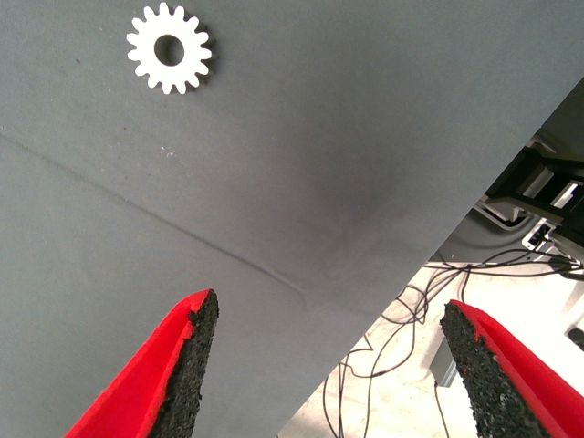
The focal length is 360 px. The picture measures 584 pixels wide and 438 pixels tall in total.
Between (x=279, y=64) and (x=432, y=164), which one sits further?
(x=432, y=164)

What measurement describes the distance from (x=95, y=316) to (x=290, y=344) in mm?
147

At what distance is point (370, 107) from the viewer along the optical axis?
21.9 centimetres

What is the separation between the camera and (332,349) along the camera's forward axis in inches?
11.24

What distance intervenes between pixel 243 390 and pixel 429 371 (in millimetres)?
1425

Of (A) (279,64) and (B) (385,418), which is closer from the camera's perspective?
(A) (279,64)

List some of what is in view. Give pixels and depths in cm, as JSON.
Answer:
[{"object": "gear", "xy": [168, 60], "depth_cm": 18.6}]

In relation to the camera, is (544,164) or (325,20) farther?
(544,164)

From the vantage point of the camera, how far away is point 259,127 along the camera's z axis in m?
0.22

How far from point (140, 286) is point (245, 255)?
0.08 m

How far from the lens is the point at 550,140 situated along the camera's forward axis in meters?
0.83

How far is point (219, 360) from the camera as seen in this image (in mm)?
281

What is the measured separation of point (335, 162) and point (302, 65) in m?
0.06

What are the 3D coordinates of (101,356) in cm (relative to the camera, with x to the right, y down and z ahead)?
(-15.1, 10.3, 27.1)

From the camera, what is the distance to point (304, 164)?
0.23 metres

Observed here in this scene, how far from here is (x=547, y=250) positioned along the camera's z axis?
0.92 meters

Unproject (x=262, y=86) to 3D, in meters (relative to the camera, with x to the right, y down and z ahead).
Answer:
(-0.021, -0.081, 0.210)

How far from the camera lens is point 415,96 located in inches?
8.59
